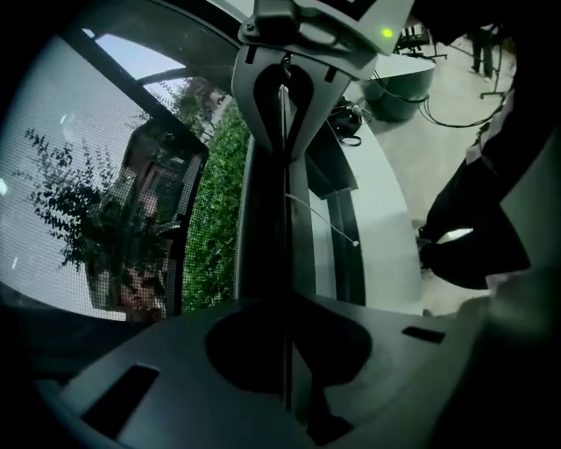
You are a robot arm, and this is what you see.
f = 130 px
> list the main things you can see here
gripper, mesh screen, plants, white surface, cables, a person's dark clothing
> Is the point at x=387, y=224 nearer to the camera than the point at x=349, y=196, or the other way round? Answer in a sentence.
The nearer one is the point at x=387, y=224.
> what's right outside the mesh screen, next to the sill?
a green hedge
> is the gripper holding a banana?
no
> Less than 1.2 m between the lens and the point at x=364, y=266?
Yes
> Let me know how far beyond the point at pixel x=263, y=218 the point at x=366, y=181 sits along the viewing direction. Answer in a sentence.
The point at x=366, y=181 sits 0.520 m further back.
